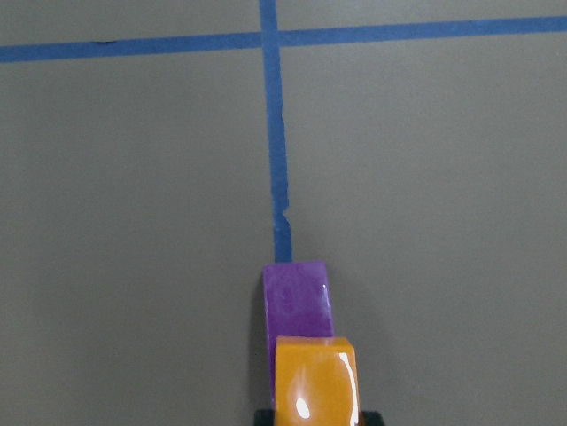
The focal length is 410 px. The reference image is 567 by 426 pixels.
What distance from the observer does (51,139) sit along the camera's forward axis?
231 millimetres

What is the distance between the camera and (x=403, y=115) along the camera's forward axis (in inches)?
9.31

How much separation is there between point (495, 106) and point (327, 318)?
157mm

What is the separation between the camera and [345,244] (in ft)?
0.743

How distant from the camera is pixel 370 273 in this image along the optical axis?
225 millimetres

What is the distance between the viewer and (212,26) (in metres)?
0.242

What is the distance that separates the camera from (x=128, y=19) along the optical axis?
24.1cm

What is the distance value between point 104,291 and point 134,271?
19 mm

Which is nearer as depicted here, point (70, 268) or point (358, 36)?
point (70, 268)

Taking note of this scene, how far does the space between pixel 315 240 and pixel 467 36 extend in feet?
0.499

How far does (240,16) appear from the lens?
243 millimetres

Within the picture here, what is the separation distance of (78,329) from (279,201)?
0.127 metres

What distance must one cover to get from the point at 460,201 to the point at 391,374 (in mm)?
102

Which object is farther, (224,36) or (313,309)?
(224,36)

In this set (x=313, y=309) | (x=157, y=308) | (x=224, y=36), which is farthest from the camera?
(x=224, y=36)

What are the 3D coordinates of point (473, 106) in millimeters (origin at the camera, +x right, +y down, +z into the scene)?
(110, -61, 238)

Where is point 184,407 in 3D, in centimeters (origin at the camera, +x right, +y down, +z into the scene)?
(-5.2, 10.2, 21.4)

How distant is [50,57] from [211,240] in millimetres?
144

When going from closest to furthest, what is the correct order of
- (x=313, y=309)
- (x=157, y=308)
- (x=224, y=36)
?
(x=313, y=309) < (x=157, y=308) < (x=224, y=36)

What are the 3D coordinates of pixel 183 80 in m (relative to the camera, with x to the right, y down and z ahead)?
(-0.058, -0.076, 0.237)

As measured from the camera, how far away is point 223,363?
21.7 cm

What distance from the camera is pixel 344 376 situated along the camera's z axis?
0.156m
